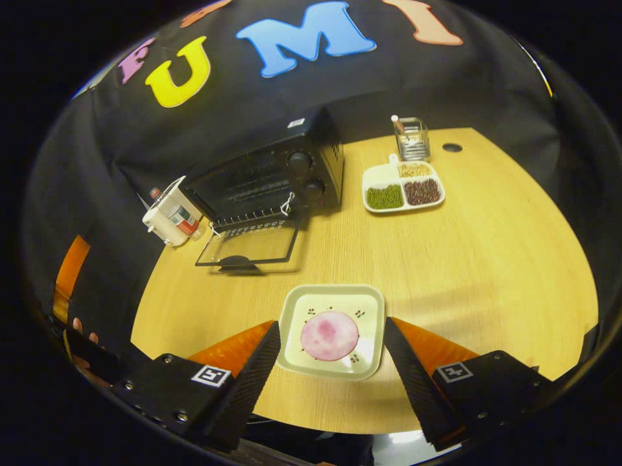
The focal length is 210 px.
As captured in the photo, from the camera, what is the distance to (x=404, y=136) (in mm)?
370

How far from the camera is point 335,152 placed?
432 millimetres

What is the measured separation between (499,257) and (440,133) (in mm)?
498

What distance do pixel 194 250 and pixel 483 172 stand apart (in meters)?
0.81

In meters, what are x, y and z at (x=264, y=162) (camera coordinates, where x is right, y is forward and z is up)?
(-0.082, 0.332, 0.138)

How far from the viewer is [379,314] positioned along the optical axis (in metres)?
0.24

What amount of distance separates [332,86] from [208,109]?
39.3 centimetres

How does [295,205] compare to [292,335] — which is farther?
[295,205]

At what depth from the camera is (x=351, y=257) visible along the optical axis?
1.091ft

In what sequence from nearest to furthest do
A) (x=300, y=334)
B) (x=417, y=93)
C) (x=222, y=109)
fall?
1. (x=300, y=334)
2. (x=417, y=93)
3. (x=222, y=109)

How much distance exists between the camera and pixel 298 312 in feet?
0.95

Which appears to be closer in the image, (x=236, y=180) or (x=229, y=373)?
(x=229, y=373)

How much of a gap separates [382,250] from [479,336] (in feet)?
0.70

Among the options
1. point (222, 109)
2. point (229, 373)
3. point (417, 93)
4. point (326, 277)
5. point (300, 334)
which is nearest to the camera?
point (229, 373)

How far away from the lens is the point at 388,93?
1.380 feet

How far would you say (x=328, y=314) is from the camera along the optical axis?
266mm

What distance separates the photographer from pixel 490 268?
0.694ft

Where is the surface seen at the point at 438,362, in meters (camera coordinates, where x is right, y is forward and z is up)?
(0.063, 0.069, -0.074)

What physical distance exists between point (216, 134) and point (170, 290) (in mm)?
588

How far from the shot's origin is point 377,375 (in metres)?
0.19

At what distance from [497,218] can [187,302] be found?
2.267 ft

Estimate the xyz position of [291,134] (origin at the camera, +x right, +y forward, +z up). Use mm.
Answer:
(-34, 296, 179)
